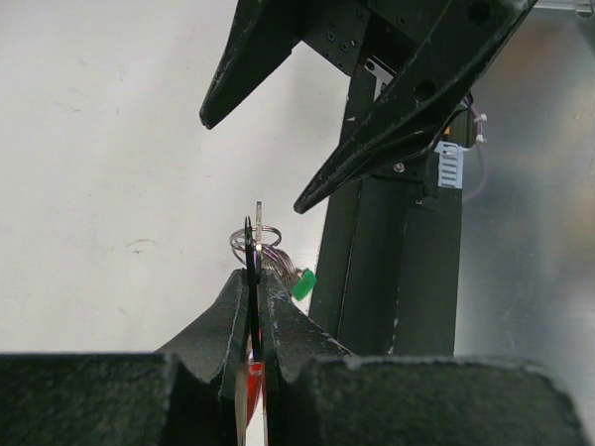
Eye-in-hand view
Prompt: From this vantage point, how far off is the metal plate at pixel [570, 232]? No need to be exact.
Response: 22 in

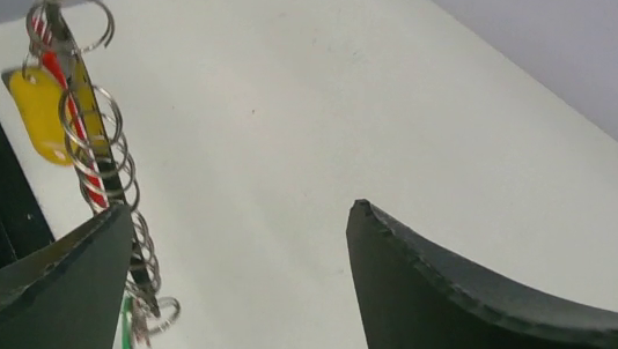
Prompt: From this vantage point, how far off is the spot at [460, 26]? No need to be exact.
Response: 33 in

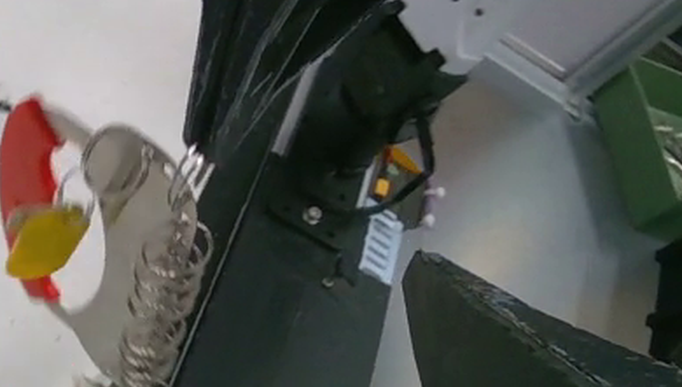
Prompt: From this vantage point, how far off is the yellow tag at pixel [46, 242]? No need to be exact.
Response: 10 in

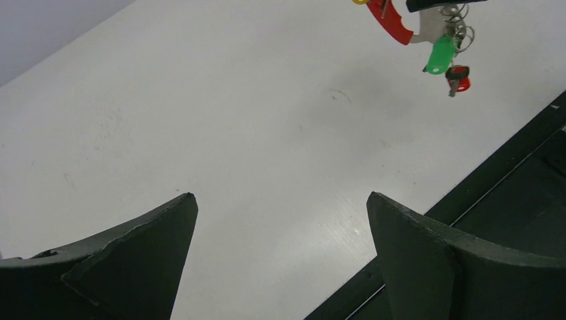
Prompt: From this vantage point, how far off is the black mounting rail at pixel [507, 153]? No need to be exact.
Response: 17 in

